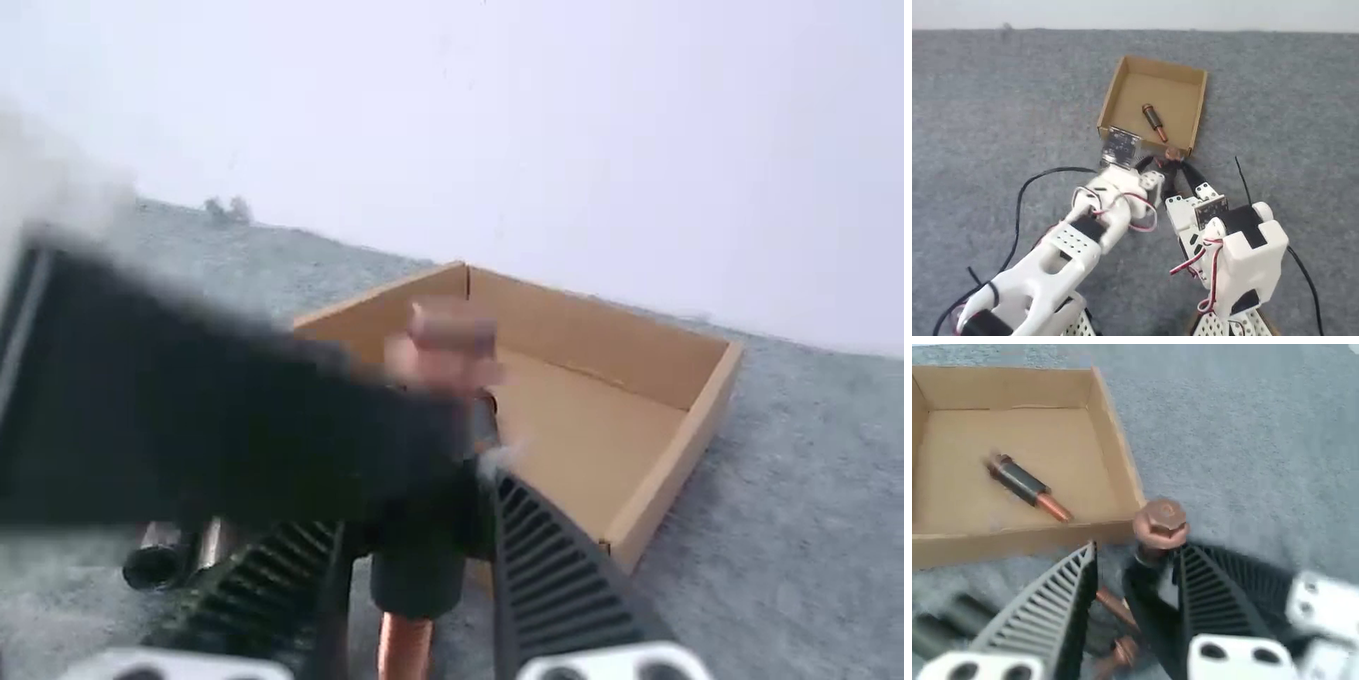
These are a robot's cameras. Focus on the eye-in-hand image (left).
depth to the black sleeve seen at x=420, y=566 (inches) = 4.6
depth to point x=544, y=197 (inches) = 16.8
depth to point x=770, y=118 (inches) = 14.2
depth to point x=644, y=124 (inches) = 15.2
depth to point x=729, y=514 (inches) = 9.6
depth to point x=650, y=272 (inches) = 16.5
